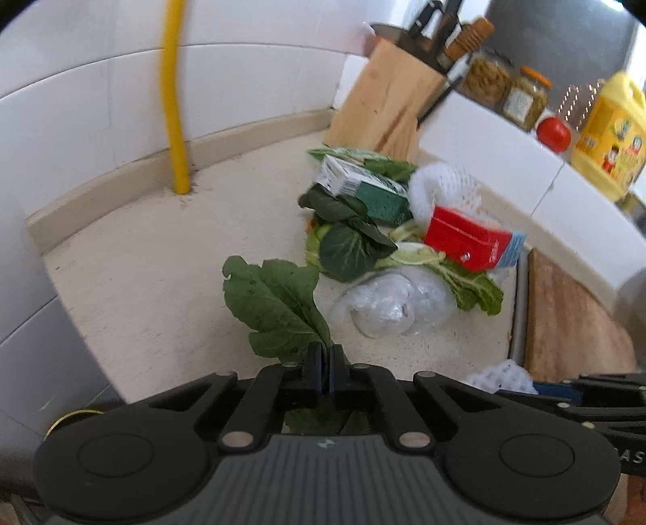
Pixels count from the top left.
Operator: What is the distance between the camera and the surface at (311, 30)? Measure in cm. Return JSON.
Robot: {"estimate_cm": 34.9}
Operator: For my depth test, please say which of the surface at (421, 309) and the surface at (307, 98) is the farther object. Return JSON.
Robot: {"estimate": "surface at (307, 98)"}
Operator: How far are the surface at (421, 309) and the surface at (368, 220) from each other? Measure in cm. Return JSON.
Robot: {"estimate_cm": 9.2}
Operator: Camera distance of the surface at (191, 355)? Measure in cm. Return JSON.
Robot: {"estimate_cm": 19.2}
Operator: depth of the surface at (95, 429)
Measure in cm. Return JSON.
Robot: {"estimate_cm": 4.7}
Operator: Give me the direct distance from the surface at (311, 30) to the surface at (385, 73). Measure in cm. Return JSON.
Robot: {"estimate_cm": 14.0}
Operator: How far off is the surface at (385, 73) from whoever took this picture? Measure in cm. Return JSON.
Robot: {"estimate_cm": 36.0}
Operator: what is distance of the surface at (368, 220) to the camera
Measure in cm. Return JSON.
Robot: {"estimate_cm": 26.3}
